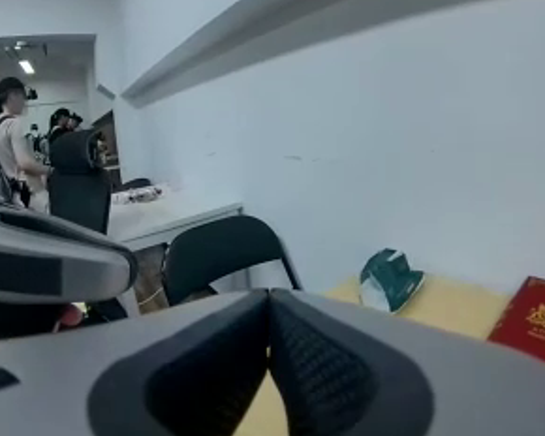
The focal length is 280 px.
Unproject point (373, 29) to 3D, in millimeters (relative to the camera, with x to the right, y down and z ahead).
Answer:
(248, -441, 558)

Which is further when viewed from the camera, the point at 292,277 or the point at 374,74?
the point at 292,277

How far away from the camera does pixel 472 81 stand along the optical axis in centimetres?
44.6

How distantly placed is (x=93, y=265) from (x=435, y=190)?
653 mm

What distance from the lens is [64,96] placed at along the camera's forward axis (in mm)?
3967

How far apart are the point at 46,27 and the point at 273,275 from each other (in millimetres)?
2846

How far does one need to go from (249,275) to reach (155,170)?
141.1 cm

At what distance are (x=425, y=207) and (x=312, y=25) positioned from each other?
1.916 ft

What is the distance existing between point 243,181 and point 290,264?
15.76 inches

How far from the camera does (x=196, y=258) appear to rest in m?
0.924

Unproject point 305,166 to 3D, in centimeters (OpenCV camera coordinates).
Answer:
(10.6, -16.3, 89.5)

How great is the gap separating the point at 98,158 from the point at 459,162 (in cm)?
109.4

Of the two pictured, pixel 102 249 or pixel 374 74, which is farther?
pixel 374 74

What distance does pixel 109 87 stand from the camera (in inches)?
90.33

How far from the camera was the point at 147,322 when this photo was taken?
8.1cm

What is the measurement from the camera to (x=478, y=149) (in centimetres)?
48.8

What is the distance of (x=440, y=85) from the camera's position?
499 millimetres

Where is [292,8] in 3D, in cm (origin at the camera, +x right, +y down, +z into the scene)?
(6.4, -63.5, 71.4)

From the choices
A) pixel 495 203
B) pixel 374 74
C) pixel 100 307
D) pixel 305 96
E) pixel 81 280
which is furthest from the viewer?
pixel 100 307

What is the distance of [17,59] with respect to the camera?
328.7 cm

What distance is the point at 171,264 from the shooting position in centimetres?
87.3

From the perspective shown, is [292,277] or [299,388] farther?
[292,277]

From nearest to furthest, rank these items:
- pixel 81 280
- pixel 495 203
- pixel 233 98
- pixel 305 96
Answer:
1. pixel 81 280
2. pixel 495 203
3. pixel 305 96
4. pixel 233 98
